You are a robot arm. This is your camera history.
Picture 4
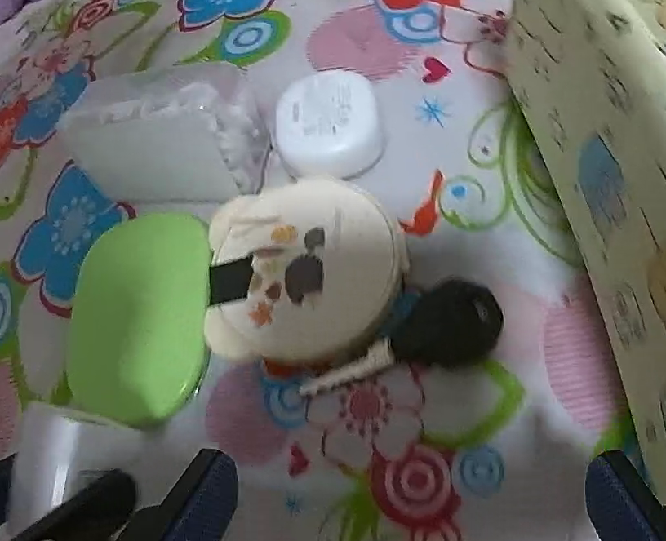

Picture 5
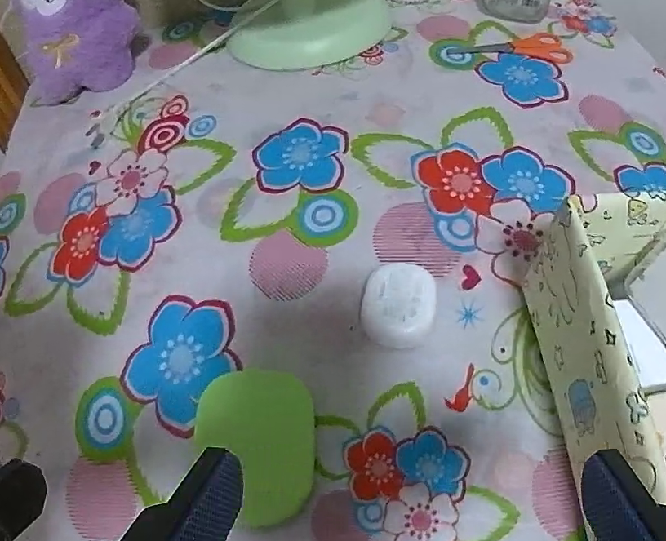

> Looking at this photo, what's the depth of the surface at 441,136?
Relative to the camera, the surface at 441,136 sits at a depth of 389mm.
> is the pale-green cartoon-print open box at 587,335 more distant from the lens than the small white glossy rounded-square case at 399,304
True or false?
false
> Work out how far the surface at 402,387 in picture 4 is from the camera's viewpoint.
The surface at 402,387 in picture 4 has a depth from the camera of 168mm.
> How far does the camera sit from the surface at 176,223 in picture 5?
The distance from the camera to the surface at 176,223 in picture 5 comes out to 373mm.
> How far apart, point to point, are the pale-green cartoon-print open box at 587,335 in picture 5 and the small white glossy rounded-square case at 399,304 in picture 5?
distance from the pale-green cartoon-print open box at 587,335 in picture 5 to the small white glossy rounded-square case at 399,304 in picture 5 is roughly 116mm
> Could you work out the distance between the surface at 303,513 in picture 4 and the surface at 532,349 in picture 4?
The 3D distance between the surface at 303,513 in picture 4 and the surface at 532,349 in picture 4 comes to 98mm.
